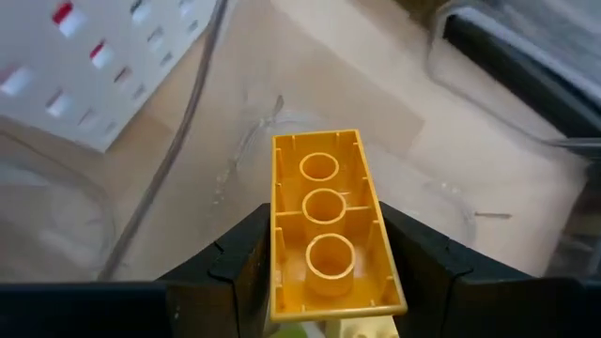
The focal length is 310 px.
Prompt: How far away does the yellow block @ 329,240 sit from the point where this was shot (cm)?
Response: 8.7 cm

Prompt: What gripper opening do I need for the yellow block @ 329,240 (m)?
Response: 0.031 m

